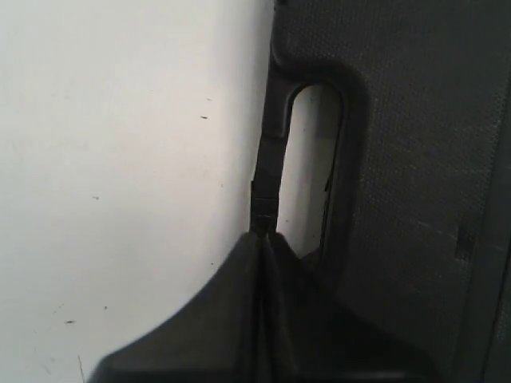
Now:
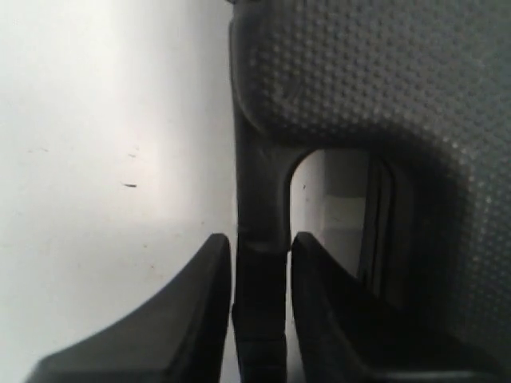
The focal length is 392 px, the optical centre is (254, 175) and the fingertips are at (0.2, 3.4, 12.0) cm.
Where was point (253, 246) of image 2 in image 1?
[266, 131]
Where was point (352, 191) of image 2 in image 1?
[330, 133]
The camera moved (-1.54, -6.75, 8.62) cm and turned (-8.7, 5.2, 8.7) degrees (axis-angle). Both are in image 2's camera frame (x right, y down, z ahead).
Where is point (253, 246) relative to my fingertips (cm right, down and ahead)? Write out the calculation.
Match in image 1: (266, 131)
Lens distortion: small
With the camera's turn undone = (266, 131) rotated by (8.7, -5.2, -8.7) degrees = (219, 71)
Disparity in y = 71 - 246 = -175 px
Pixels from centre = 71 - 175 = -104 px
Depth = (focal length · move down - pixels from centre · move ahead) / disparity = (392 · (-6.75) - (-104) · 8.62) / (-175) = (-2646 - (-896.48)) / (-175) = -1749.52 / (-175) = 10.0 cm
Right of the camera = (x - centre x) · depth / focal length = (253 - 254) · 10.0 / 392 = 0.0 cm
Down from the camera = (y - centre y) · depth / focal length = (246 - 175) · 10.0 / 392 = 1.8 cm
Offset = (right, down, depth) - fingertips = (0.0, 1.8, 10.0) - (0.2, 3.4, 12.0) = (-0.2, -1.6, -2.0) cm
Between the fingers? no
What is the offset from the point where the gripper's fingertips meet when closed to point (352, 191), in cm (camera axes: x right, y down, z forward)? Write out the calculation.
Match in image 1: (330, 133)
Lens distortion: small
With the camera's turn undone = (330, 133) rotated by (8.7, -5.2, -8.7) degrees = (284, 64)
Disparity in y = 64 - 191 = -127 px
Pixels from centre = 64 - 175 = -111 px
Depth = (focal length · move down - pixels from centre · move ahead) / disparity = (392 · (-6.75) - (-111) · 8.62) / (-127) = (-2646 - (-956.82)) / (-127) = -1689.18 / (-127) = 13.3 cm
Right of the camera = (x - centre x) · depth / focal length = (352 - 254) · 13.3 / 392 = 3.3 cm
Down from the camera = (y - centre y) · depth / focal length = (191 - 175) · 13.3 / 392 = 0.5 cm
Offset = (right, down, depth) - fingertips = (3.3, 0.5, 13.3) - (0.2, 3.4, 12.0) = (3.1, -2.9, 1.3) cm
Between the fingers? no
